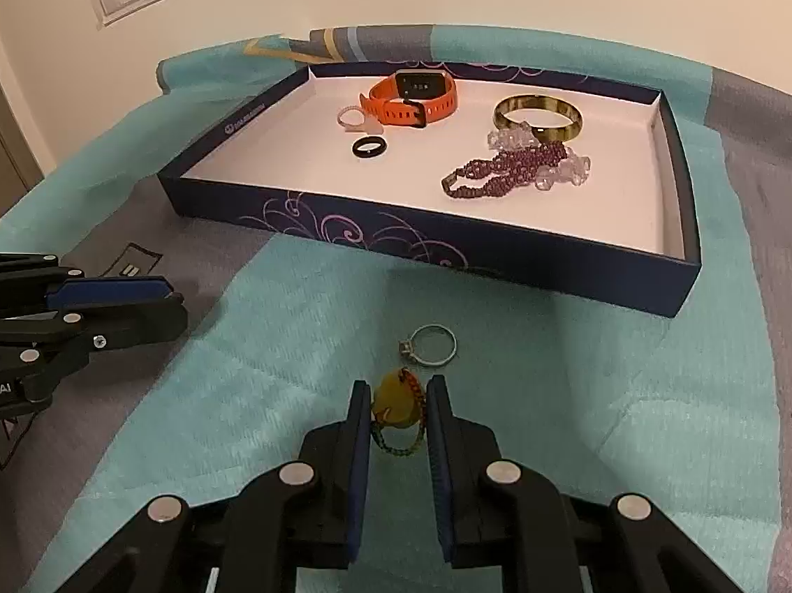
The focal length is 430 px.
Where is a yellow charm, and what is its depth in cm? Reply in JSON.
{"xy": [398, 402], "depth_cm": 12.1}
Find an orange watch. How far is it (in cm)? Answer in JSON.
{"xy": [386, 102], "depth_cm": 27.8}
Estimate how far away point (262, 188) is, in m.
0.202
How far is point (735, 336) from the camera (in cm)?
13.9
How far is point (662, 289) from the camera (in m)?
0.144
